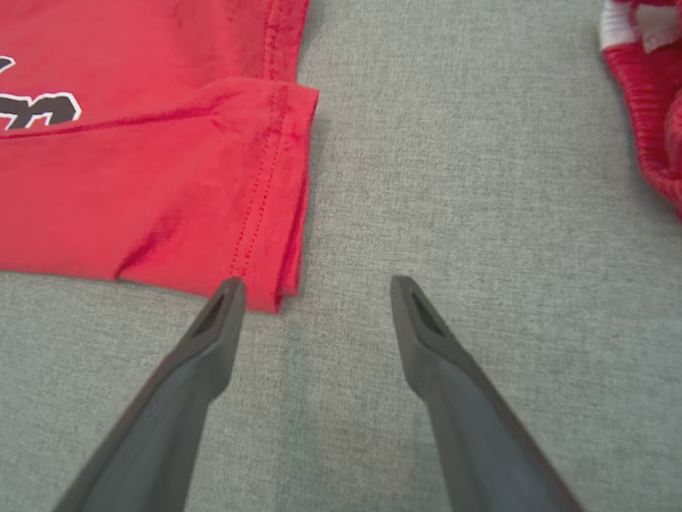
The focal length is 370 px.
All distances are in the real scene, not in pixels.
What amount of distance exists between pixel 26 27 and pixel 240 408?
0.285m

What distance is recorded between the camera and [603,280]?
0.126 meters

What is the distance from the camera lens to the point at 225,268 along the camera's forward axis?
13.2 centimetres

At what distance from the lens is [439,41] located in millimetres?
166

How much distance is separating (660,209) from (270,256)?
0.133m

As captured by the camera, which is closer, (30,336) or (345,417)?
(345,417)

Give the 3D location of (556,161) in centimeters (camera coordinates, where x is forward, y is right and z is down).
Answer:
(14.1, 7.9, -3.5)

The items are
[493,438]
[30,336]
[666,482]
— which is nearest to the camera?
[493,438]

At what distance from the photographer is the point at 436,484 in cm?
11.7

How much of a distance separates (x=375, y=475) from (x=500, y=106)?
144mm

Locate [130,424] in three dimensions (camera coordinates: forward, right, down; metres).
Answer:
(0.058, -0.035, 0.029)

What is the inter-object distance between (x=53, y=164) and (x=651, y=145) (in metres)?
0.245

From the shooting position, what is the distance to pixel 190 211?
0.464ft

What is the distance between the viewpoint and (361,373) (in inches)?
5.01

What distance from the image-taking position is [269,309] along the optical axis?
0.131 m

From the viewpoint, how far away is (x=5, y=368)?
149mm

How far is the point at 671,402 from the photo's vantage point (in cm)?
11.3

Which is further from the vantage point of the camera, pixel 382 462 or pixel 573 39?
pixel 573 39

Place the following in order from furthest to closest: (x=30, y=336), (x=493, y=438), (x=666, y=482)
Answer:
(x=30, y=336)
(x=666, y=482)
(x=493, y=438)

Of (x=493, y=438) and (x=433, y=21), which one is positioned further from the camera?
(x=433, y=21)

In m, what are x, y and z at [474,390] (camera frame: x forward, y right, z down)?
(0.071, 0.025, 0.025)

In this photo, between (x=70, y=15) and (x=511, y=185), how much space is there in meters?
0.275

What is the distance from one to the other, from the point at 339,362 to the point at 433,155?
0.087 meters
